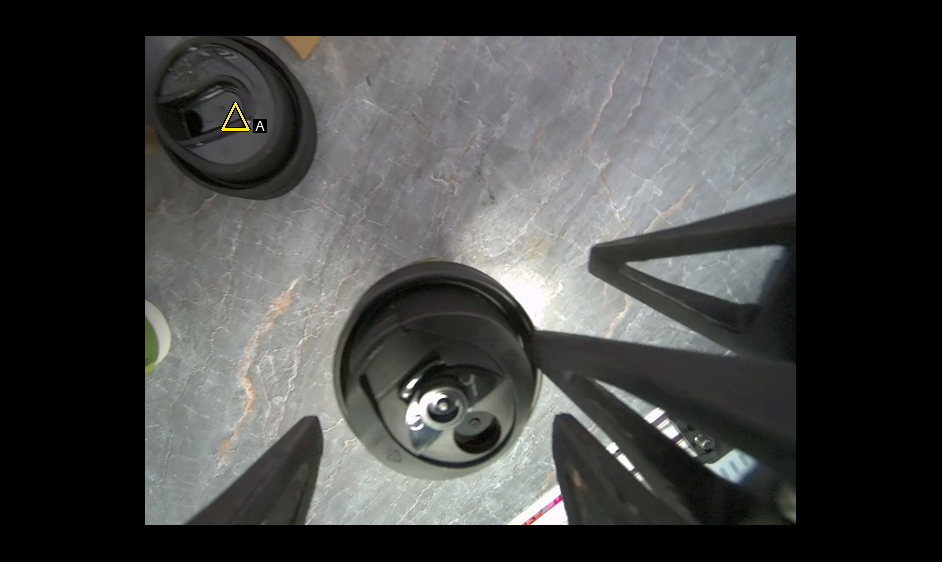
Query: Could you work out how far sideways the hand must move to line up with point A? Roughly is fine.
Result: Left 11 centimeters.
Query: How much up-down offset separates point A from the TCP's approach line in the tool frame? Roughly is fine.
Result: Up 9 centimeters.
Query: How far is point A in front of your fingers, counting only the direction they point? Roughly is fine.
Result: 13 centimeters.
